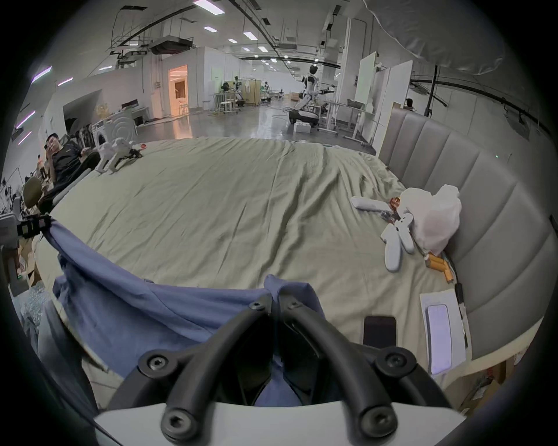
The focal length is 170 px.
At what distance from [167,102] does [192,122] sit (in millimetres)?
2884

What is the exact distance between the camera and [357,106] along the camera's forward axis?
101.50 inches

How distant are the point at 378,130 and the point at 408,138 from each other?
262.0cm

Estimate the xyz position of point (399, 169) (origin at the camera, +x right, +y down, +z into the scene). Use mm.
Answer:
(587, -262, 639)

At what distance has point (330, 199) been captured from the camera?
0.482 m

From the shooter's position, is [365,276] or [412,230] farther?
[412,230]

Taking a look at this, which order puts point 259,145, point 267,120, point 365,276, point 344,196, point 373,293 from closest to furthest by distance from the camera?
point 373,293 → point 365,276 → point 344,196 → point 259,145 → point 267,120

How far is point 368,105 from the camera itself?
7.991ft

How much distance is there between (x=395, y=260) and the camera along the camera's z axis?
1.038 ft

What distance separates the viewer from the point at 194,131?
313.4 centimetres

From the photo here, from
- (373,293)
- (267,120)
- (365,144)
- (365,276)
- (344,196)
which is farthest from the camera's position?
(267,120)

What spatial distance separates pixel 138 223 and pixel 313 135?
3.283 m

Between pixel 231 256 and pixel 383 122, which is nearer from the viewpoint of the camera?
pixel 231 256

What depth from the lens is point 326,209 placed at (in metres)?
0.449

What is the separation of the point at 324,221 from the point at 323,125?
13.752ft

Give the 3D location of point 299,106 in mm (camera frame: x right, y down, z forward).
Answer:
(469, -2707, 3188)

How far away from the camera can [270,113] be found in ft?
14.807

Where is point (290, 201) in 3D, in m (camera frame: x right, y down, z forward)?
(0.031, -0.063, 0.460)

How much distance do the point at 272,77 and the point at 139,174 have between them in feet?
23.337

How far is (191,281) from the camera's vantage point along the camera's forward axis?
0.896 ft

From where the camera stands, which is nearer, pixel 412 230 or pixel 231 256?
pixel 231 256

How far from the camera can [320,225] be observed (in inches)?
15.92

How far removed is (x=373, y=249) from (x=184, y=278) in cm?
42.6
